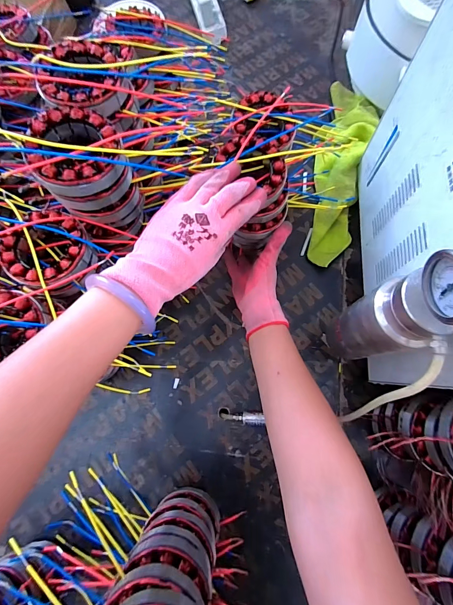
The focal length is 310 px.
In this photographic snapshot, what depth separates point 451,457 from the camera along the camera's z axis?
12.32 inches

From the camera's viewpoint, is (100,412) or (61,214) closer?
(61,214)

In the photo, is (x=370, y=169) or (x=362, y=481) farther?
(x=370, y=169)

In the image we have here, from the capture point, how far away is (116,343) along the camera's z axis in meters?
0.247

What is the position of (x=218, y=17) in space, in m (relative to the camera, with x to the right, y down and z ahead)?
(-0.018, -0.611, 0.622)

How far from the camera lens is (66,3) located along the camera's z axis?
0.621 meters

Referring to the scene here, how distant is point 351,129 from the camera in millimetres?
525

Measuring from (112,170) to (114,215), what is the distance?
0.072m

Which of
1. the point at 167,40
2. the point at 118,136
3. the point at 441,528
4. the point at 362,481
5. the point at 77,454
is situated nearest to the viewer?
the point at 362,481

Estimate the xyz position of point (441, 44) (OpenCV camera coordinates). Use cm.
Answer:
(21.4, -25.7, 28.0)

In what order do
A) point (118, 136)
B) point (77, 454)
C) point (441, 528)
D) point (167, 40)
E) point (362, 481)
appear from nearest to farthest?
point (362, 481) → point (118, 136) → point (441, 528) → point (167, 40) → point (77, 454)

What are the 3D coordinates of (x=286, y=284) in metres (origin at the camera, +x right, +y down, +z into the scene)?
(0.106, -0.035, 0.538)

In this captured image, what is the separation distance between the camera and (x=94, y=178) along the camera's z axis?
292 mm

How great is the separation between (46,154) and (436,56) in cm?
39.7

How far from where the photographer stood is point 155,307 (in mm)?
269

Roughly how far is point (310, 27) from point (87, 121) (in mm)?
649

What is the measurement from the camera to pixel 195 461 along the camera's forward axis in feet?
1.620

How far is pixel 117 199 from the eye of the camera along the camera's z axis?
1.133 ft

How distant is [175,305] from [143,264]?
0.281 metres

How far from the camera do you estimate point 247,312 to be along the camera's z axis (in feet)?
1.331

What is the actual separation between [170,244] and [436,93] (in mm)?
307

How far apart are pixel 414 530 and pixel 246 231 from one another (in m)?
0.400

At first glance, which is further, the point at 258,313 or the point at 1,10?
the point at 1,10
